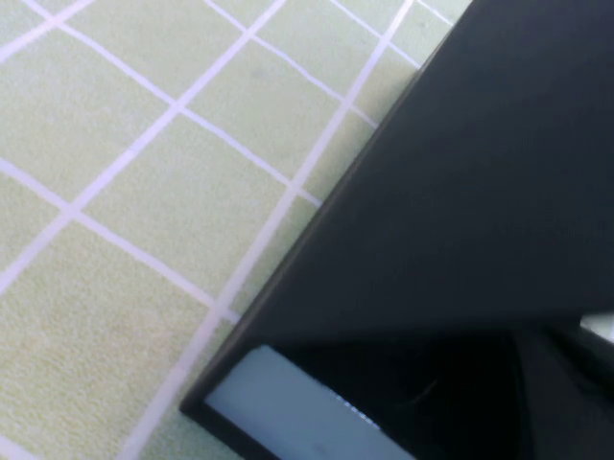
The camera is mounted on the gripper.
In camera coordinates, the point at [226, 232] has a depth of 0.145 metres.
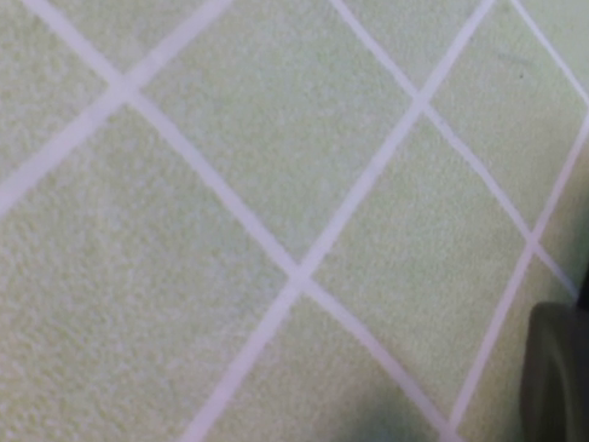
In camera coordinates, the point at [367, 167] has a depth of 0.129 metres.
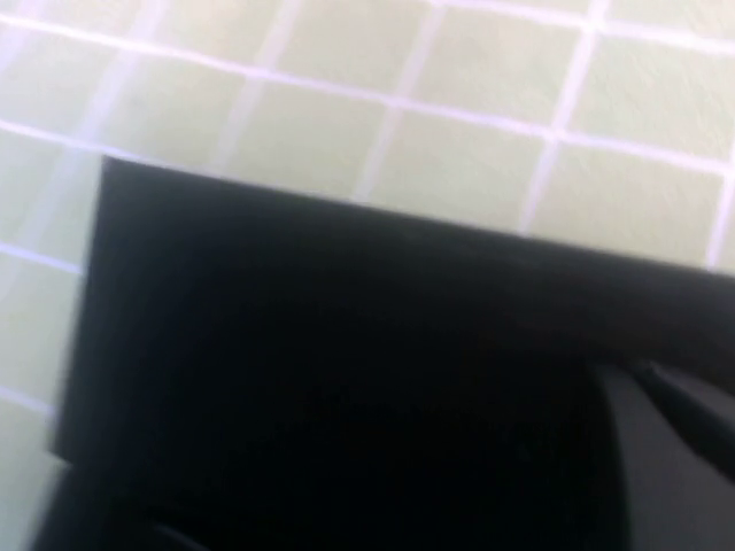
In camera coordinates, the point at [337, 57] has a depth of 0.250 metres.
